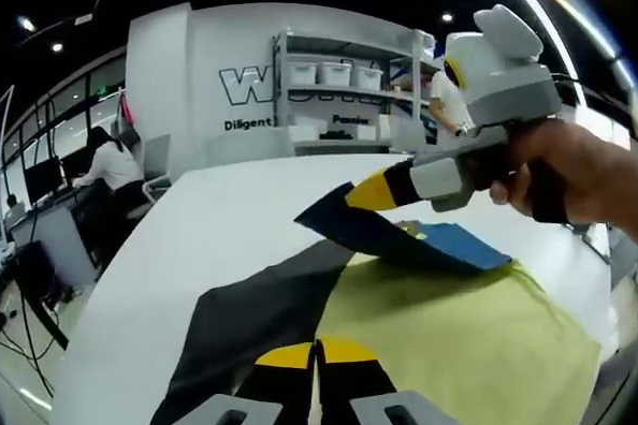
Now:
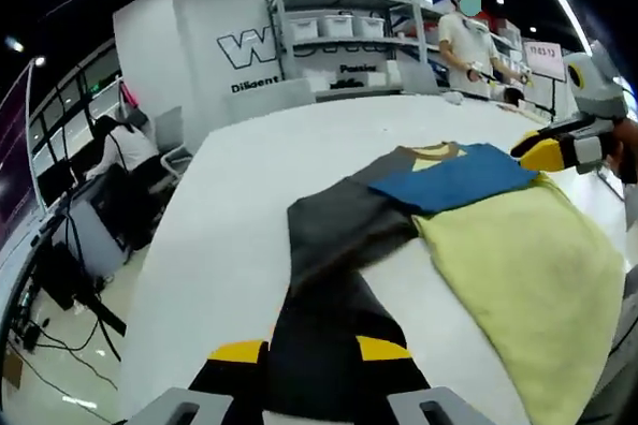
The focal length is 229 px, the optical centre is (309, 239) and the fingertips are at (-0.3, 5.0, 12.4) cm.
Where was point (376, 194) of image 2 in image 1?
[285, 298]
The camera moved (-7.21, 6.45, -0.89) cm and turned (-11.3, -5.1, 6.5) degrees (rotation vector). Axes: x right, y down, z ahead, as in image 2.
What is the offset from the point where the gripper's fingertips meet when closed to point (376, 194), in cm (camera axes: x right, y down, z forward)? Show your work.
In image 1: (285, 298)
Lens distortion: small
With the camera's turn undone = (285, 298) rotated by (11.3, 5.1, -6.5) degrees = (310, 253)
Parallax in x = 310 - 376 = -66 px
Pixels from centre = 310 - 309 = 1 px
Depth = (focal length * move right - pixels from centre * move ahead) / parallax = (229 * (-7.21) - 1 * (-0.89)) / (-66) = (-1651.09 - (-0.89)) / (-66) = -1650.2 / (-66) = 25.0 cm
Right of the camera ~ 7.7 cm
Down from the camera ~ -5.1 cm
Offset = (right, down, depth) - fingertips = (7.7, -5.1, 25.0) - (-0.3, 5.0, 12.4) = (8.0, -10.1, 12.6) cm
Between the fingers? no
